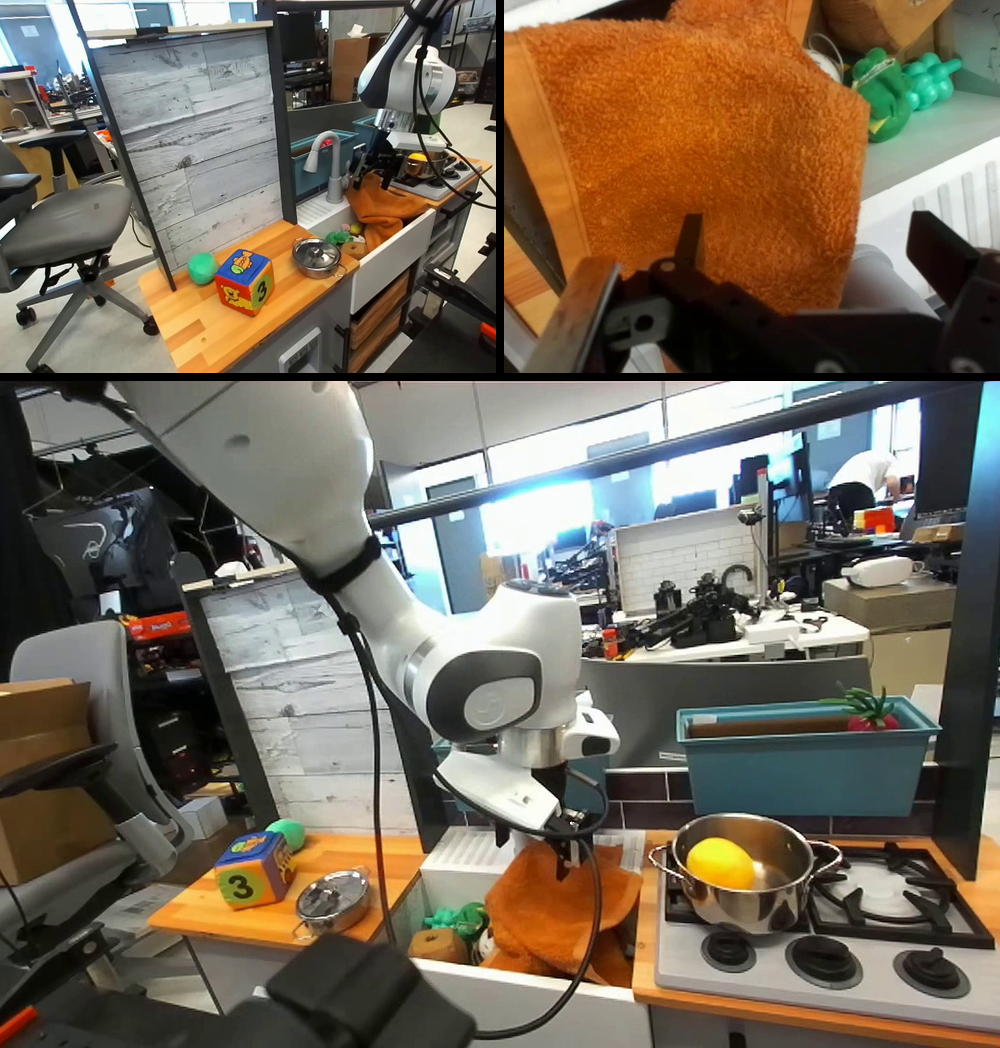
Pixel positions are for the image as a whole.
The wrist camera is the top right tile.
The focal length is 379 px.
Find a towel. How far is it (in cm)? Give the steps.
Position in the image: (706, 134)
Edges: (520, 156), (865, 156)
Size in the image = 865 - 520 = 345 px
True size ~ 13.8 cm
Depth = focal length * true size / size in the image = 379 * 13.8 / 345 = 15.2 cm
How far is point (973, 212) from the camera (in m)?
0.247
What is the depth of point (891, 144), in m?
0.263
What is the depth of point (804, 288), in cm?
16.2
